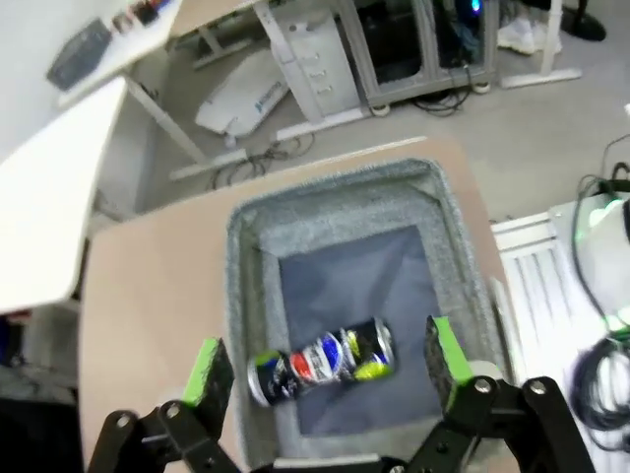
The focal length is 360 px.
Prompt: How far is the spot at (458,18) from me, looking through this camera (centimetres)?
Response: 140

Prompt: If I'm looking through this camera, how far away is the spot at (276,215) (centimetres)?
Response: 39

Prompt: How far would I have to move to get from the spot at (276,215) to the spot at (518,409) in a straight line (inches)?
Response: 13

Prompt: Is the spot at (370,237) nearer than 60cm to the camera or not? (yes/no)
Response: Yes.

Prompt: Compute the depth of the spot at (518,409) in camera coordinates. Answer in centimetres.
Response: 8

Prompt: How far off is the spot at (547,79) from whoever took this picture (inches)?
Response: 54

